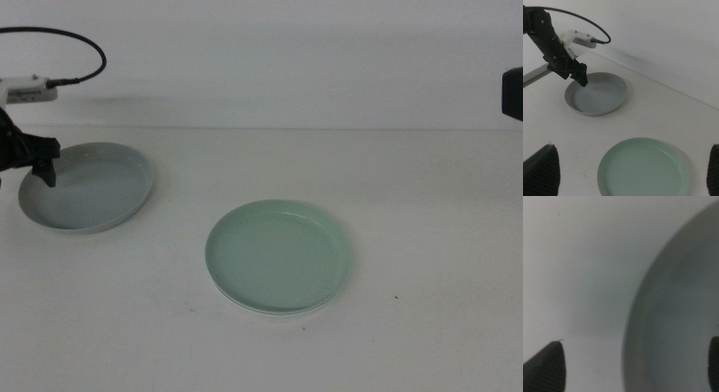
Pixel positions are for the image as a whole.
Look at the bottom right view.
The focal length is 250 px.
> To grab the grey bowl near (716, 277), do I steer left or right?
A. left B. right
B
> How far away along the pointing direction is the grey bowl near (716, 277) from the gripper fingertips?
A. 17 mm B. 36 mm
B
